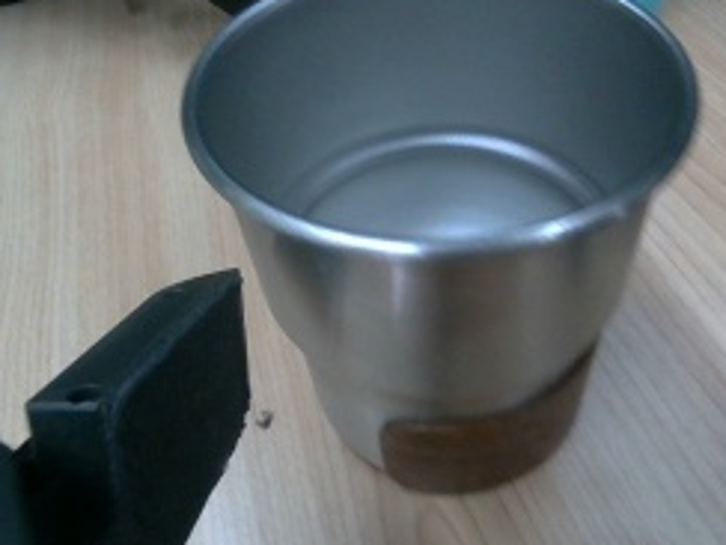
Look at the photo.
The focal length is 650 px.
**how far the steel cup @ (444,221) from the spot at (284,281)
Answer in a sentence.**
My estimate is 5.1 cm.

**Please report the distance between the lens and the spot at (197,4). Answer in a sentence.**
The depth is 30.7 cm.

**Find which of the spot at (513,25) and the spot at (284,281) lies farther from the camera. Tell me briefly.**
Farther: the spot at (513,25)

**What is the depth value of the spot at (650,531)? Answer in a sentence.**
I'd say 12.9 cm.

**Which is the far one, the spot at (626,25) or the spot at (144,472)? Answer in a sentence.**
That's the spot at (626,25).

